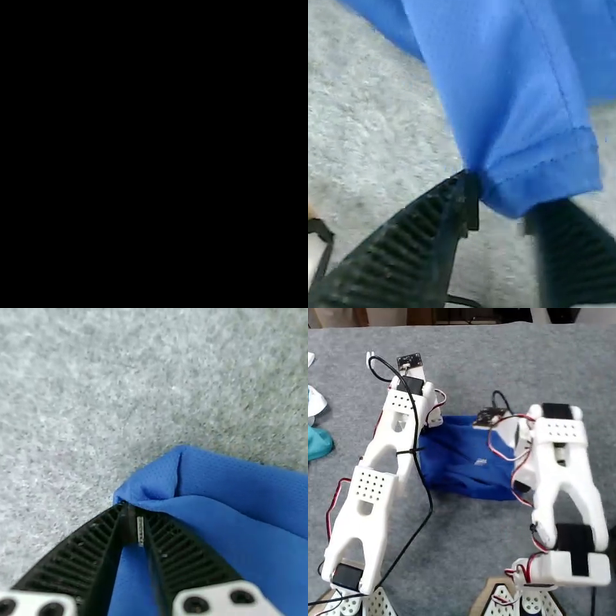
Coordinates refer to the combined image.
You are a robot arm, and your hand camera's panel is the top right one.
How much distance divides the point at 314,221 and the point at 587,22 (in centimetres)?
17.4

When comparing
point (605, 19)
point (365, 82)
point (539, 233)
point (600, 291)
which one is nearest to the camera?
point (600, 291)

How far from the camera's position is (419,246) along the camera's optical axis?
0.339ft

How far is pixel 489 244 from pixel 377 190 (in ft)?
0.204

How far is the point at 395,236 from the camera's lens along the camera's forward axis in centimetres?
10.5

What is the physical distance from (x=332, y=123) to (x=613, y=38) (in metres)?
0.126

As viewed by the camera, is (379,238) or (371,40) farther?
(371,40)

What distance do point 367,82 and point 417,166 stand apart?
0.147ft

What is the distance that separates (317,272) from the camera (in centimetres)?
23.3

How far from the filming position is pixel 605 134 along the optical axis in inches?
6.57

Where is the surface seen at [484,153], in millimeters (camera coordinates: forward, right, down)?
(137, 7, 0)

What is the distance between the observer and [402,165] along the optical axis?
0.662ft

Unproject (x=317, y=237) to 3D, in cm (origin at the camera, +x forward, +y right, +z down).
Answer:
(23.6, -7.6, 4.4)

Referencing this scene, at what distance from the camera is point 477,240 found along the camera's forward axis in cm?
21.9

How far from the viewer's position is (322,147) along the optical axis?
0.207m

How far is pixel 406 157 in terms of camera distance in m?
0.198

